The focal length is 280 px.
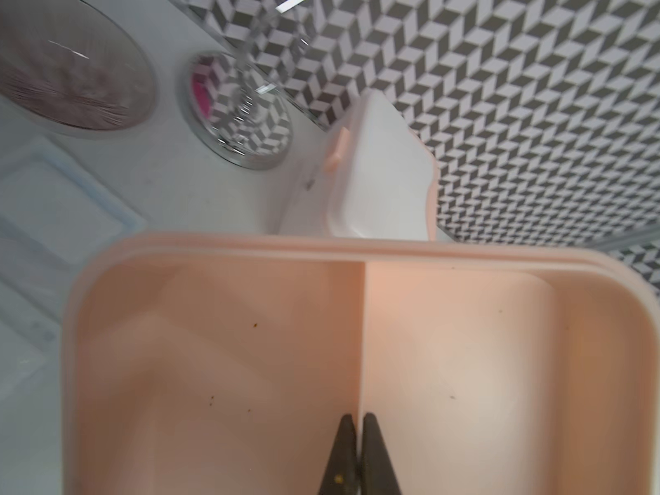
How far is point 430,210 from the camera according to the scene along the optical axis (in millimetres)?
402

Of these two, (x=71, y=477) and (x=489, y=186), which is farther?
(x=489, y=186)

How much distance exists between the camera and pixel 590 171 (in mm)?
533

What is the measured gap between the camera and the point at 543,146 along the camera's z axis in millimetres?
502

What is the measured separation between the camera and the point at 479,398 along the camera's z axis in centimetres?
9.6

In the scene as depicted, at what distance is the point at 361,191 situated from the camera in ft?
1.012

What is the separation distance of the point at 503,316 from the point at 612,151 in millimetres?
632

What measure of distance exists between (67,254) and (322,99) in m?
0.406

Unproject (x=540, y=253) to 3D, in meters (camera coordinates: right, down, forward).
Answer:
(0.057, 0.002, 0.073)

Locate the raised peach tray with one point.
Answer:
(224, 342)

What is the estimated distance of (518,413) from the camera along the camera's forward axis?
3.67 inches

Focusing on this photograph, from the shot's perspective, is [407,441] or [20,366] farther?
[20,366]

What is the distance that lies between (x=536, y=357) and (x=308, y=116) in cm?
51.3

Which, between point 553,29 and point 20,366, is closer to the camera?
point 20,366

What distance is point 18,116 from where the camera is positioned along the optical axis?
263 millimetres

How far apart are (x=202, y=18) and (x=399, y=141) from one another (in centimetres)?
32.4

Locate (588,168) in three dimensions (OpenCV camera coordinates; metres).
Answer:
(0.503, -0.146, 0.527)

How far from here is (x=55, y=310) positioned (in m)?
0.239
